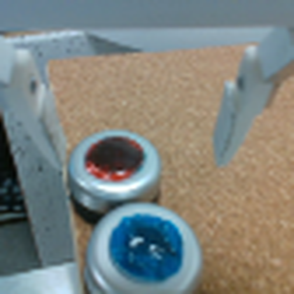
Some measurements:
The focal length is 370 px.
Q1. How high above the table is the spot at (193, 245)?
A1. about 3.9 cm

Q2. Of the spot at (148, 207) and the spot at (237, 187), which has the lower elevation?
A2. the spot at (237, 187)

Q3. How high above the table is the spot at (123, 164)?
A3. about 4.2 cm

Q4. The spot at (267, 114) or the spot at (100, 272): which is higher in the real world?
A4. the spot at (100, 272)

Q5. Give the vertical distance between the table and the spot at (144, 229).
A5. about 4.5 cm

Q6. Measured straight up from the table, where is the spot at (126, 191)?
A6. about 3.5 cm

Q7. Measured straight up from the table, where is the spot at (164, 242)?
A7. about 4.4 cm

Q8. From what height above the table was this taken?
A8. about 22.5 cm

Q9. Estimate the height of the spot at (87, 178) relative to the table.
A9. about 3.7 cm

